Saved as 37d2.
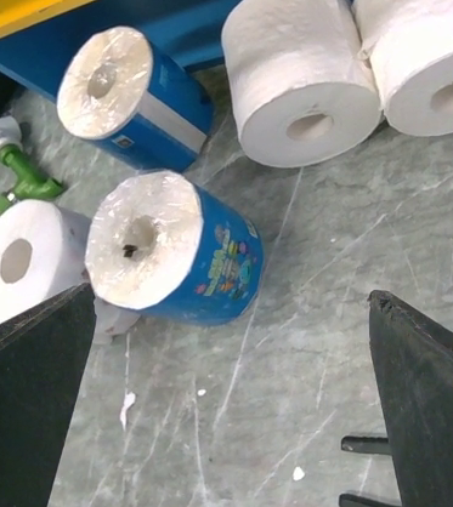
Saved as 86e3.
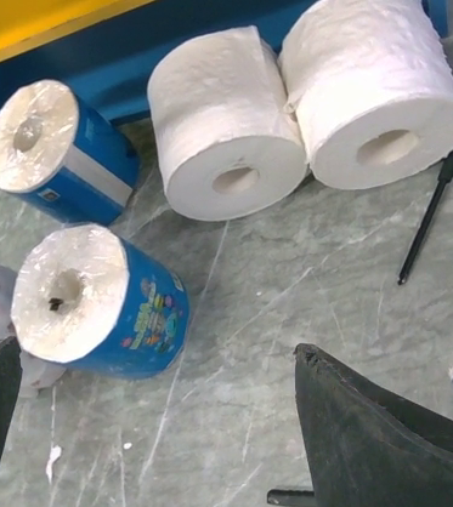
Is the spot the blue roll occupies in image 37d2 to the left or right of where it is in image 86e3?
right
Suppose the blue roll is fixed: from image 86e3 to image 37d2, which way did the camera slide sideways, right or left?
left
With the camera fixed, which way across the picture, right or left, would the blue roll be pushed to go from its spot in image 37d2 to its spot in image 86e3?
left
